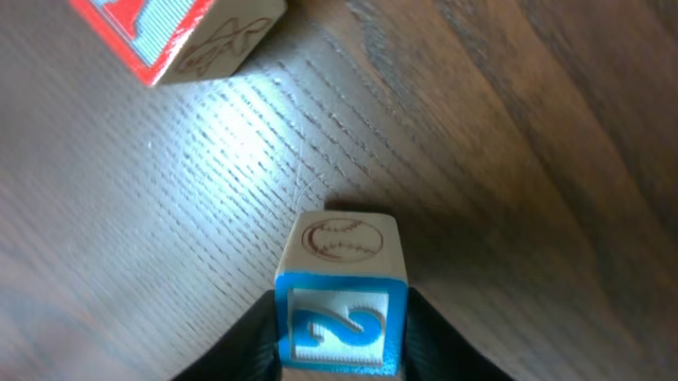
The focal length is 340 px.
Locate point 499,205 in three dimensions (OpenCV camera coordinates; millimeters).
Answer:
(45, 5, 94)

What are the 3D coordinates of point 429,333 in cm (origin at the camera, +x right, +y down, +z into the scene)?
(1.8, 2.8, 6.7)

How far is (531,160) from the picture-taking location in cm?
8.7

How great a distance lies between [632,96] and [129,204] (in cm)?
16.1

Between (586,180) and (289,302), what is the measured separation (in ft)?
0.26

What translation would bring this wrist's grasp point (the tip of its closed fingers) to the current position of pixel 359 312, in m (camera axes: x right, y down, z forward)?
(0.006, -0.007, -0.017)

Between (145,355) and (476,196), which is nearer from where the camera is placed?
(476,196)

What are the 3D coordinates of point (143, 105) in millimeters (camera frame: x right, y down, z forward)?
(-65, -28, 116)

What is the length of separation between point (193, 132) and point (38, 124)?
0.07 meters

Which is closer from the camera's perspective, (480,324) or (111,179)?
(480,324)

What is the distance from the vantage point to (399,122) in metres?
0.09

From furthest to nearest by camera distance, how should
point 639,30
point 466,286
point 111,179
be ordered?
1. point 111,179
2. point 466,286
3. point 639,30

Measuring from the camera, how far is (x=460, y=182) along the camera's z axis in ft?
0.31

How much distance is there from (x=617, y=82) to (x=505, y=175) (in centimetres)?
3.1

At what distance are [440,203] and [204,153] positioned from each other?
0.08 meters

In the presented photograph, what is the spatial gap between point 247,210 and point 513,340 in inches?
3.76

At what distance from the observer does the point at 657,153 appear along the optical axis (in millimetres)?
79

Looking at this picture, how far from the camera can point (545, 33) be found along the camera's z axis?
0.255 feet

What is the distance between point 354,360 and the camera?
0.08 meters

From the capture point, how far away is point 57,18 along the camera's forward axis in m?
0.11

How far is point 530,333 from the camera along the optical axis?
10.4 cm

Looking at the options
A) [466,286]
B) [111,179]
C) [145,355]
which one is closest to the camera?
[466,286]

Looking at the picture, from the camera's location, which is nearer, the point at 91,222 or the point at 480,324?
the point at 480,324

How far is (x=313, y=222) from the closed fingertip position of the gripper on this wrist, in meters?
0.03

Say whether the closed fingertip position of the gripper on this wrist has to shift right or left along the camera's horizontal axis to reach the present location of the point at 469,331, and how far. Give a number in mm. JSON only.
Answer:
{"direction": "right", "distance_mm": 43}

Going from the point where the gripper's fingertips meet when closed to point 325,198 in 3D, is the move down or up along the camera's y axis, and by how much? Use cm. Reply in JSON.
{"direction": "up", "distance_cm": 3.2}

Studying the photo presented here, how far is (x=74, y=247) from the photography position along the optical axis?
15.2 cm
